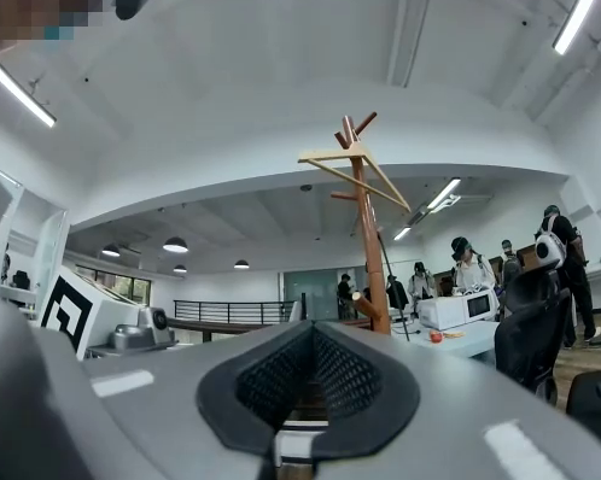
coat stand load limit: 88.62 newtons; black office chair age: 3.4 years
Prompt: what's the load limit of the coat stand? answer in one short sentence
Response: the coat stand's load limit is 88.62 newtons.

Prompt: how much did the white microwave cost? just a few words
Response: can't tell from the photo

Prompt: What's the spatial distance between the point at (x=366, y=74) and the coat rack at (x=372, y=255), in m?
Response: 2.46 meters

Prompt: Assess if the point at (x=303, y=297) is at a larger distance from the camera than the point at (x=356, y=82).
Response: yep

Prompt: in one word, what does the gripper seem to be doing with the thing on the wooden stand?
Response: hanging

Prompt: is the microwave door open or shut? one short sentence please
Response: the microwave door looks shut.

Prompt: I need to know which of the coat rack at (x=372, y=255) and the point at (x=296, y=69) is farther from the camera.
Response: the point at (x=296, y=69)

